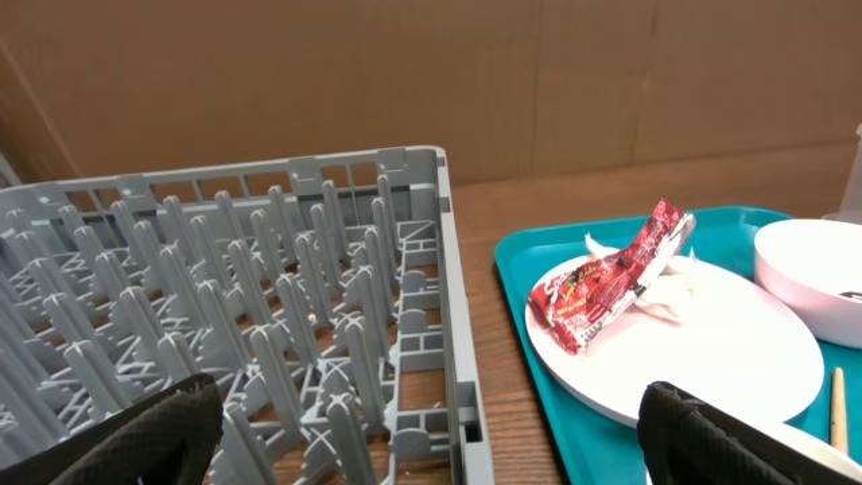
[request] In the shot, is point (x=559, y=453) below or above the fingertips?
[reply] In the shot, point (x=559, y=453) is below the fingertips.
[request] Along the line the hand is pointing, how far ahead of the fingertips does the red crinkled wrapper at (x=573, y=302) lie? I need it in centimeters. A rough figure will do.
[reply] Estimated 20 centimeters.
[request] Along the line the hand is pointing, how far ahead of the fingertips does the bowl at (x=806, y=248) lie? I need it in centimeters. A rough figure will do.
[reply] Estimated 25 centimeters.
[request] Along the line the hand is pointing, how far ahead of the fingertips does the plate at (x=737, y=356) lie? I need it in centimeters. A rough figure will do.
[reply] Estimated 16 centimeters.
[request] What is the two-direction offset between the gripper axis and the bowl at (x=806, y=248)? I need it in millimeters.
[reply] Aligning the claw with the bowl at (x=806, y=248) in the gripper frame takes 305 millimeters right and 87 millimeters down.
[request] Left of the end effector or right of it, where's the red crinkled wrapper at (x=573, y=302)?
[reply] Hmm, right.
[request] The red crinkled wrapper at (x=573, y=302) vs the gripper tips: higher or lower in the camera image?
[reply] The red crinkled wrapper at (x=573, y=302) is higher in the camera image.
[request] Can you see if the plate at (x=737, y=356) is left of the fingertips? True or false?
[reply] false
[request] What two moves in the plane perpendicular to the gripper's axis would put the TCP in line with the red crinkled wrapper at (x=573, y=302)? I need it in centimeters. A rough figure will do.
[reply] Move the gripper 11 centimeters right and 11 centimeters down.
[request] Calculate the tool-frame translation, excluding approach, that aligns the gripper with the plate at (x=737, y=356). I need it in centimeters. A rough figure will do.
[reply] Aligning the claw with the plate at (x=737, y=356) in the gripper's frame takes 21 centimeters right and 13 centimeters down.
